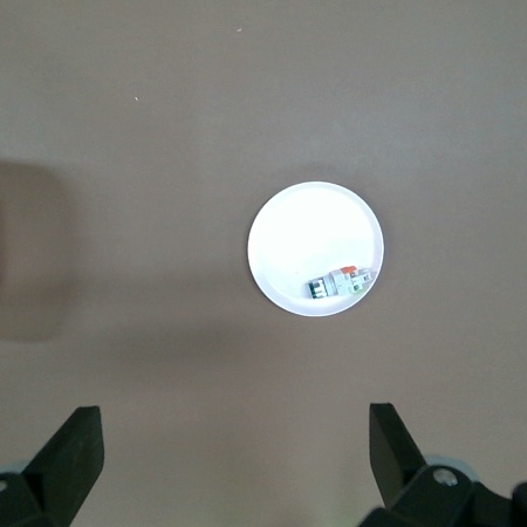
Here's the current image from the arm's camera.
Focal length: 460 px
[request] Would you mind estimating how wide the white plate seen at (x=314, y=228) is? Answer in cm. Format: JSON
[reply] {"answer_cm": 18}
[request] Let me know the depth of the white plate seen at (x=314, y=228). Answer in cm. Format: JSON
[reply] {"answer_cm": 63}
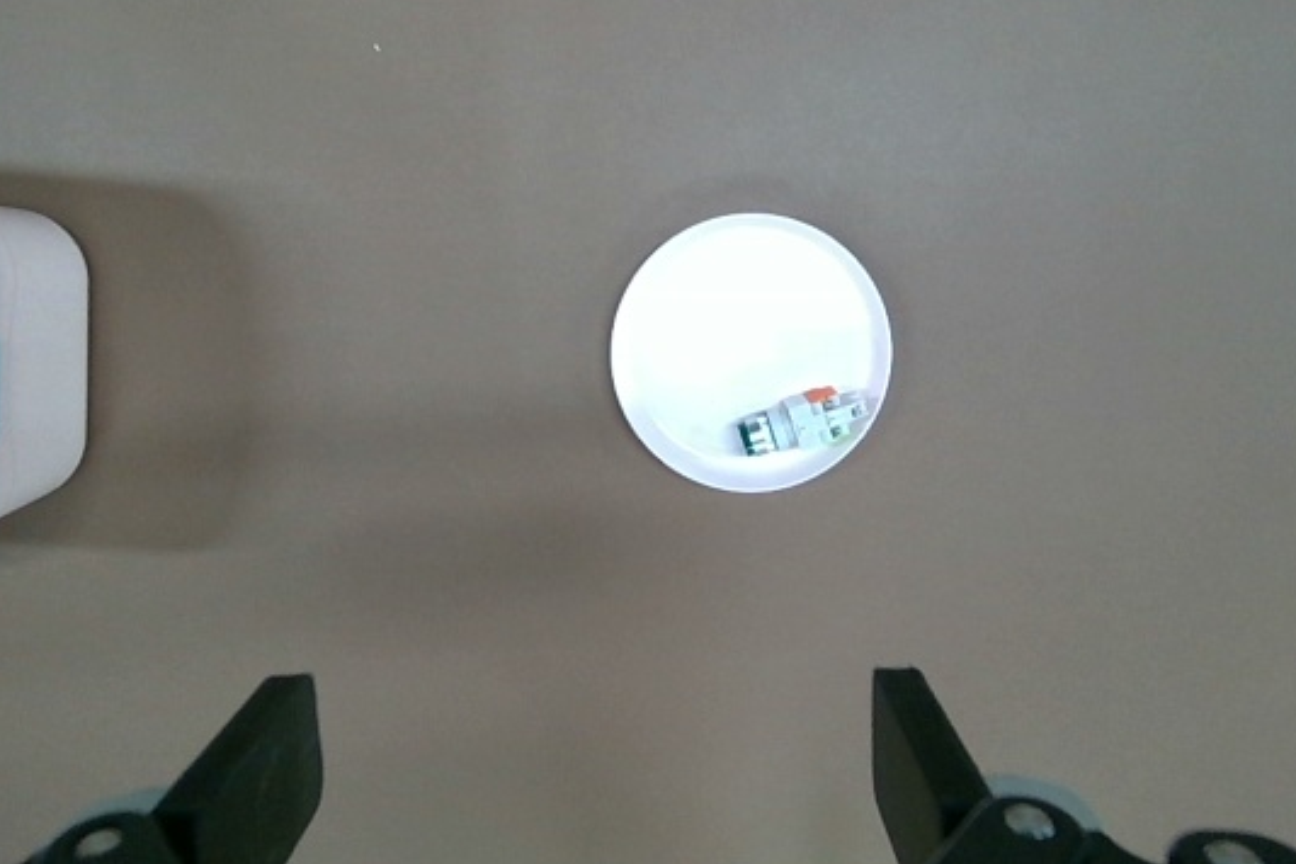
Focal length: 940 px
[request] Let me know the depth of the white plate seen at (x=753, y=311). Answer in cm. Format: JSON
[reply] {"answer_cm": 63}
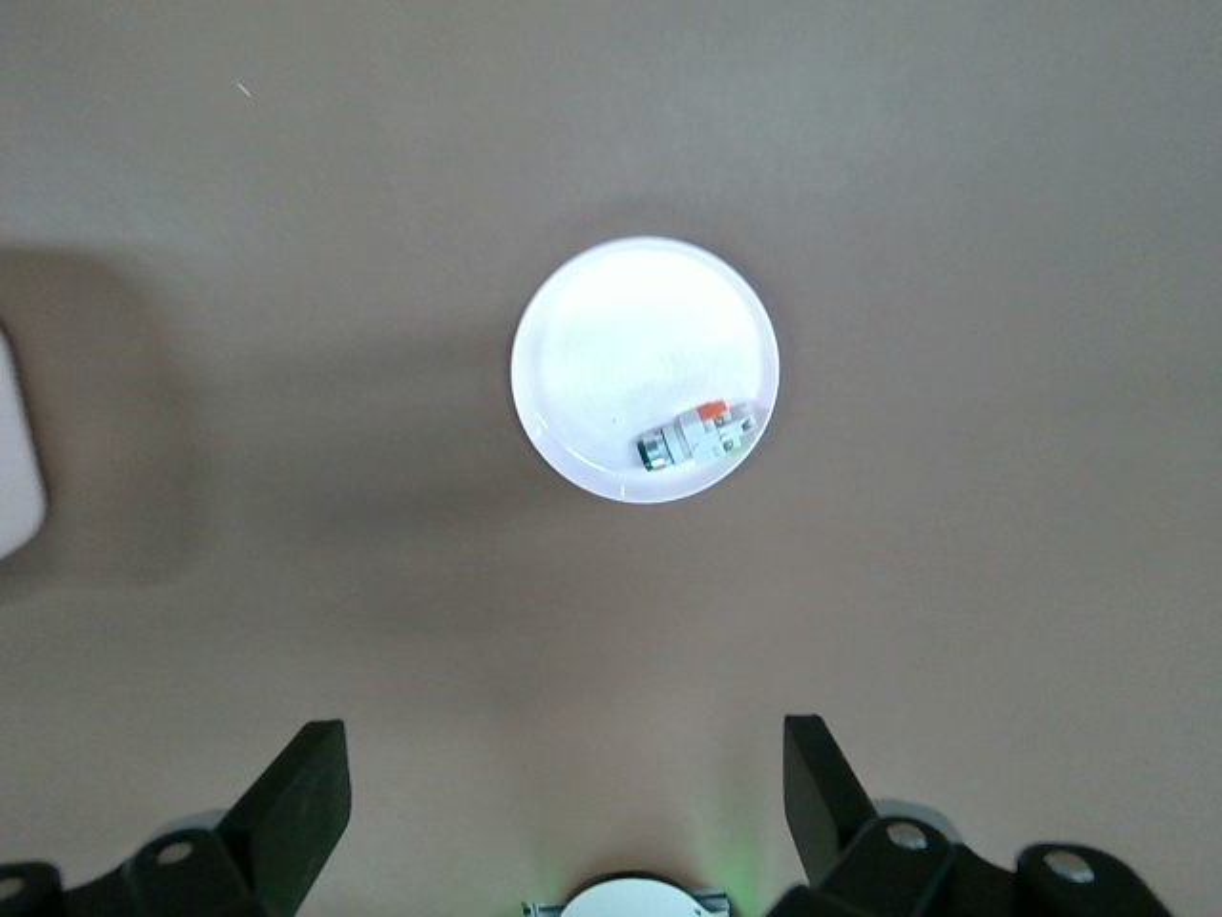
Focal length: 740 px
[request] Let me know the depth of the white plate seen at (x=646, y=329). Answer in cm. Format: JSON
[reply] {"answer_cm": 51}
